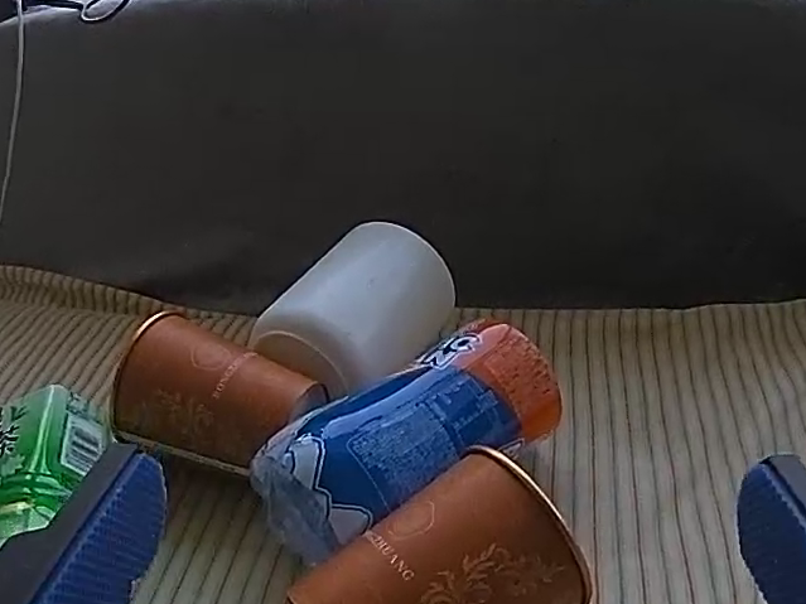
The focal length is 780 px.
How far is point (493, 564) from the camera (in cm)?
22.5
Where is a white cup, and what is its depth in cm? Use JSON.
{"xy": [358, 296], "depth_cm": 36.4}
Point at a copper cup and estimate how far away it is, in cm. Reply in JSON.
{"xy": [440, 599], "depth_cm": 21.9}
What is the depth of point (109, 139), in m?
0.488
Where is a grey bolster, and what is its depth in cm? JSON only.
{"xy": [415, 133], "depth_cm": 46.7}
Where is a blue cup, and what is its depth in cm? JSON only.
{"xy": [403, 429], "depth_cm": 28.6}
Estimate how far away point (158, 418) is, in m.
0.319
